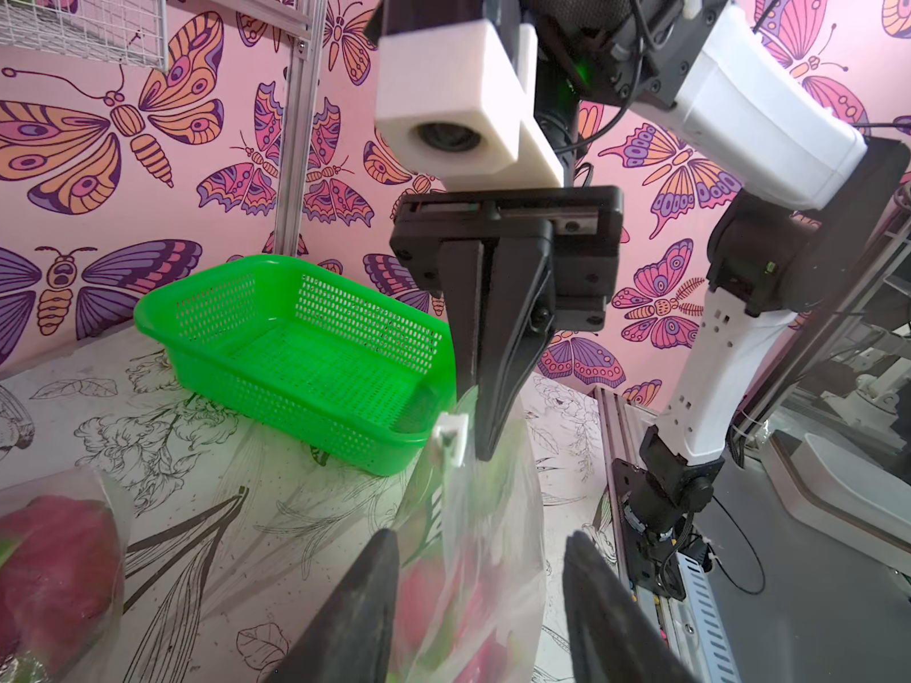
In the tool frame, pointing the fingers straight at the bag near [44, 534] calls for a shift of 10.7 inches left and 4.8 inches down.
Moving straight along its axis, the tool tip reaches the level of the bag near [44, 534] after 3.8 inches.
